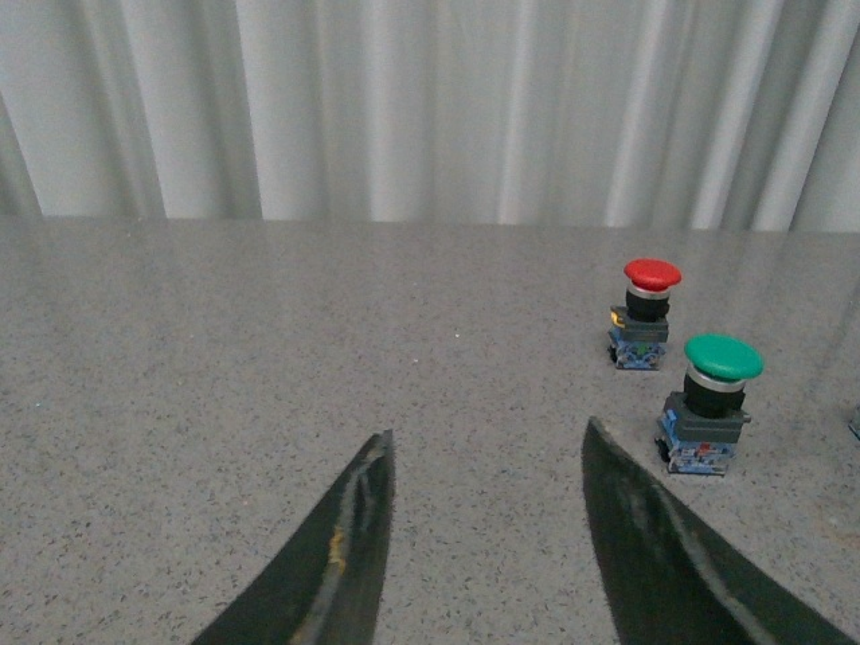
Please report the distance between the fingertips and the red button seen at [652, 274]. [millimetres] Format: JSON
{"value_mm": 300}

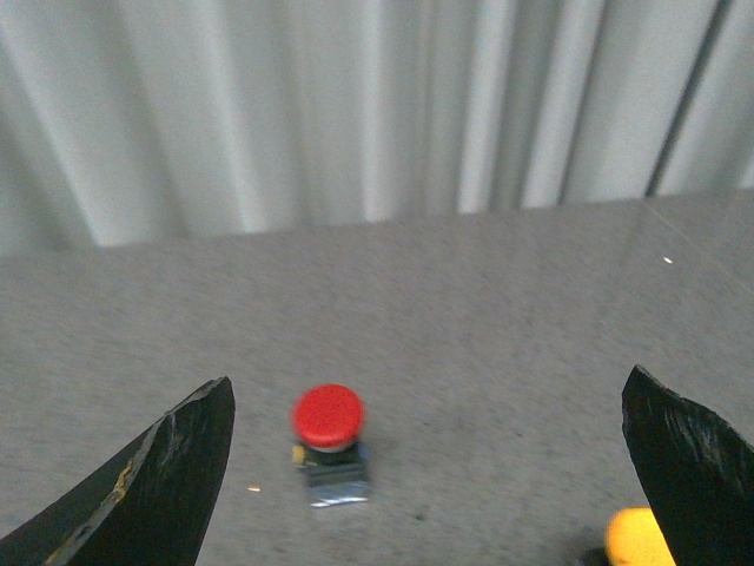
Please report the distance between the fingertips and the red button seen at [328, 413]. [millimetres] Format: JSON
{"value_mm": 151}

